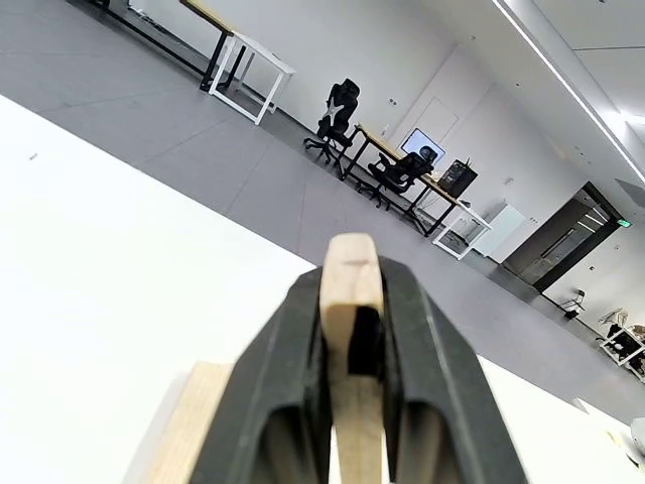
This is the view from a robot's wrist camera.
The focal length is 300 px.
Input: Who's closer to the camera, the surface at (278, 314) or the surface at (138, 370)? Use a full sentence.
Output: Of the surface at (278, 314) and the surface at (138, 370), the shallower in depth is the surface at (278, 314).
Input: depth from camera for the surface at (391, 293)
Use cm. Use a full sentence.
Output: The distance from the camera to the surface at (391, 293) is 7 cm.
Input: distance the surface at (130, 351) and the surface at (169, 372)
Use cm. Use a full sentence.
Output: The surface at (130, 351) and the surface at (169, 372) are 4 cm apart.
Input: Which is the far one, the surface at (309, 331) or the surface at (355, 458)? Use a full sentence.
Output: Depth comparison of the surface at (309, 331) and the surface at (355, 458): the farther is the surface at (355, 458).
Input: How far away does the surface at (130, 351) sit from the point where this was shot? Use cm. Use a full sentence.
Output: The distance between the lens and the surface at (130, 351) is 25 cm.
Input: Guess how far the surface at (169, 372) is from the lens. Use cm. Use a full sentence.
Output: From where the picture was taken, the surface at (169, 372) is about 26 cm away.
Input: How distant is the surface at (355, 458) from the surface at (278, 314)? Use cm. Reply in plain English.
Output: Straight-line distance, the surface at (278, 314) to the surface at (355, 458): 5 cm.
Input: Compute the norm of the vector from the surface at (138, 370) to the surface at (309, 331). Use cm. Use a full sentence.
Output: Between the surface at (138, 370) and the surface at (309, 331), the distance is 25 cm.
